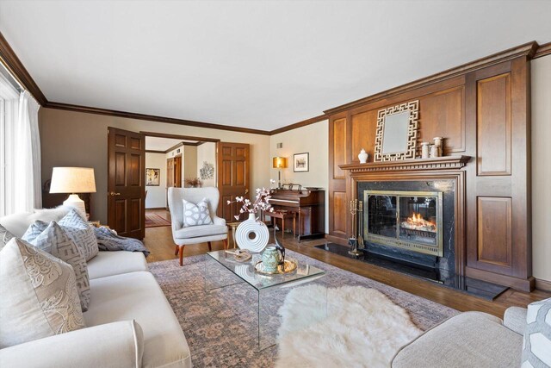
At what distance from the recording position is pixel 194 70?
3078 millimetres

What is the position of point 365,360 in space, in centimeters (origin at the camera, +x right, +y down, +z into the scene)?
(55, 107, 156)

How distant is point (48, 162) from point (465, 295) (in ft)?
20.0

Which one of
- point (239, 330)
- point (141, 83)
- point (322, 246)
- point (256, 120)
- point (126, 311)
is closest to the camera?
point (126, 311)

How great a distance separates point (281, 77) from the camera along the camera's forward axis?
329 cm

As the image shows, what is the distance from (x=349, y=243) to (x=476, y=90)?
266cm

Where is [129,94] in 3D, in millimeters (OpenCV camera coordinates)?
(-2217, -1360, 3908)

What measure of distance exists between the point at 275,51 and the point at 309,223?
3.28 m

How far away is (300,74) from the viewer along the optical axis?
3.22 m

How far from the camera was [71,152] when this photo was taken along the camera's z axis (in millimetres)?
4441

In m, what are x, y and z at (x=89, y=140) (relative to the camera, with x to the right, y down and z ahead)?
(-3.32, -0.77, 4.59)

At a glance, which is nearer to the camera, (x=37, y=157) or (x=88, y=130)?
(x=37, y=157)

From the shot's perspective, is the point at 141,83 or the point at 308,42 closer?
the point at 308,42

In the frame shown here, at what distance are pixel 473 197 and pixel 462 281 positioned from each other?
37.0 inches

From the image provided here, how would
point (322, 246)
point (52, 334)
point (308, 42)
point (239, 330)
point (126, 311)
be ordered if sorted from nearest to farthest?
1. point (52, 334)
2. point (126, 311)
3. point (239, 330)
4. point (308, 42)
5. point (322, 246)

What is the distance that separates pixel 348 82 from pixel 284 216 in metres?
2.68

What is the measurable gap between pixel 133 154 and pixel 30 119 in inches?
65.9

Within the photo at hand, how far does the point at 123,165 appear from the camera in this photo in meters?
4.64

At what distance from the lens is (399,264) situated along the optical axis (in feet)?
11.3

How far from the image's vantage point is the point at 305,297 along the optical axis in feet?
7.94

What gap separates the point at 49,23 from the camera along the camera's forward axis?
2.17 metres

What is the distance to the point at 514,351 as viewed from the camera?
104 cm

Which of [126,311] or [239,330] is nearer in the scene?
[126,311]
